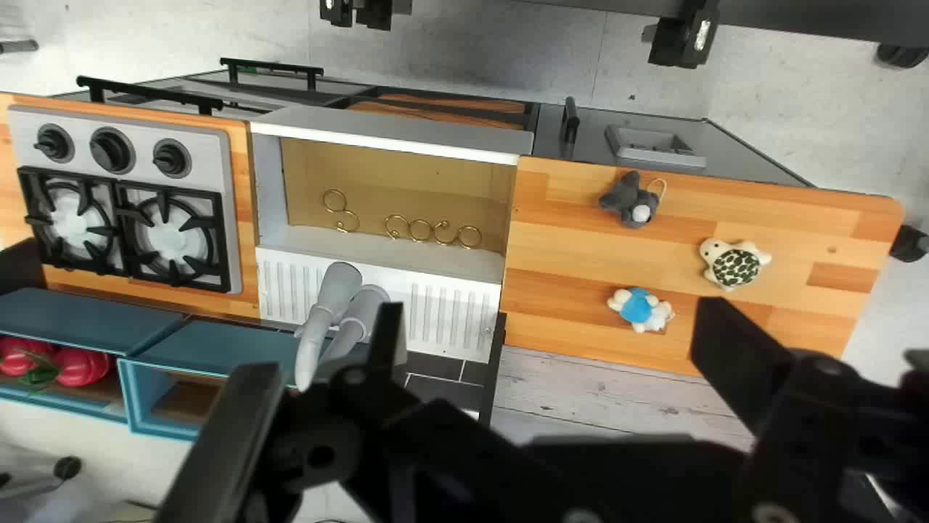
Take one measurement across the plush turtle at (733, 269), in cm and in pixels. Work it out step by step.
Actual span: about 5.4 cm
Edge pixels: (731, 289), (736, 242)
Apparent span = sqrt((736 - 731)^2 + (289 - 242)^2) = 47 px
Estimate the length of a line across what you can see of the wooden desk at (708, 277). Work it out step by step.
Actual span: about 40.0 cm
Edge pixels: (507, 255), (869, 295)
Apparent span = sqrt((869 - 507)^2 + (295 - 255)^2) = 364 px
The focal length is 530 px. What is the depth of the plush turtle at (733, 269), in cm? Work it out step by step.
Distance = focal length * actual span / apparent span = 530 * 5.4 / 47 = 60.9 cm
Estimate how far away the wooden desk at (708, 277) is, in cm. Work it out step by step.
Distance = focal length * actual span / apparent span = 530 * 40.0 / 364 = 58.2 cm
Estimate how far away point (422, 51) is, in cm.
117.5
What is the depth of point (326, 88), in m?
1.101
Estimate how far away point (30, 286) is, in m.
0.777
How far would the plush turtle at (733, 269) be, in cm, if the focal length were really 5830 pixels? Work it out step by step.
Distance = focal length * actual span / apparent span = 5830 * 5.4 / 47 = 669.8 cm
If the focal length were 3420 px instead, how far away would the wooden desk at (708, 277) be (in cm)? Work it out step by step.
Distance = focal length * actual span / apparent span = 3420 * 40.0 / 364 = 375.8 cm
